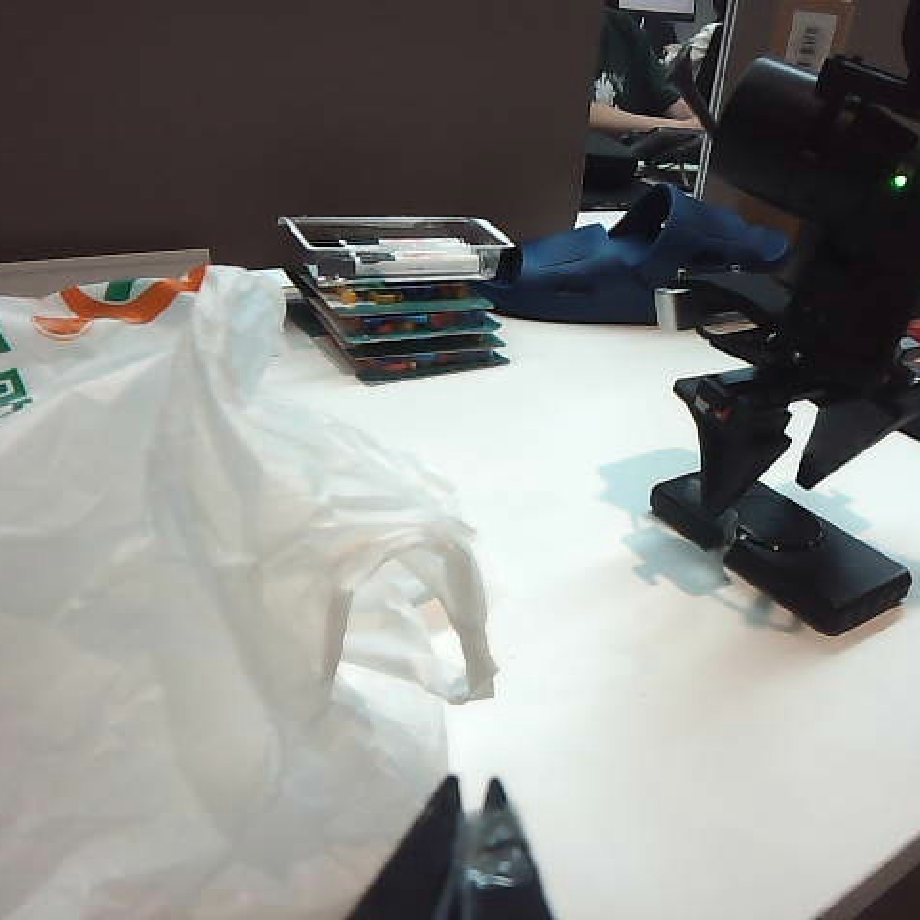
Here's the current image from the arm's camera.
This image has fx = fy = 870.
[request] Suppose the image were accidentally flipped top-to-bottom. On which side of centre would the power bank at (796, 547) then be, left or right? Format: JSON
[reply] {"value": "right"}
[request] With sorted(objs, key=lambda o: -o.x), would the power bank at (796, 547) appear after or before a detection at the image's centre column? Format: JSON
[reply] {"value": "before"}
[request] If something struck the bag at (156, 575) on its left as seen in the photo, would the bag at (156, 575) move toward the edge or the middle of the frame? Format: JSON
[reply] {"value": "the middle"}
